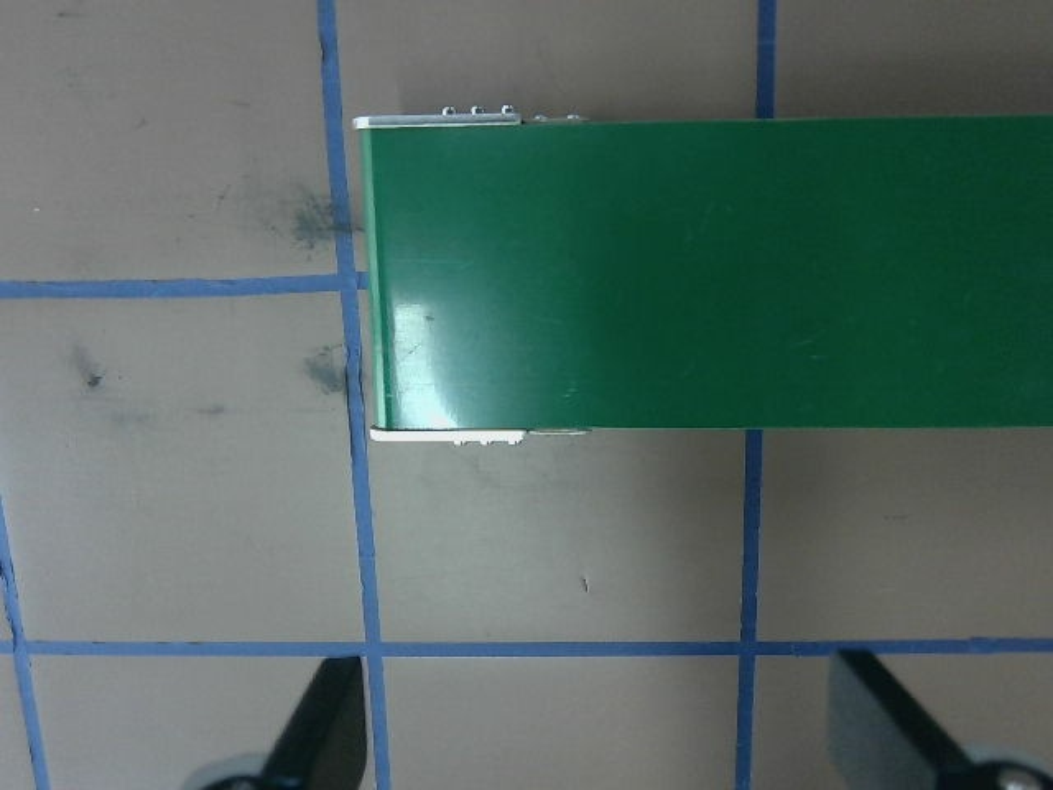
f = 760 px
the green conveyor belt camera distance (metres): 0.372
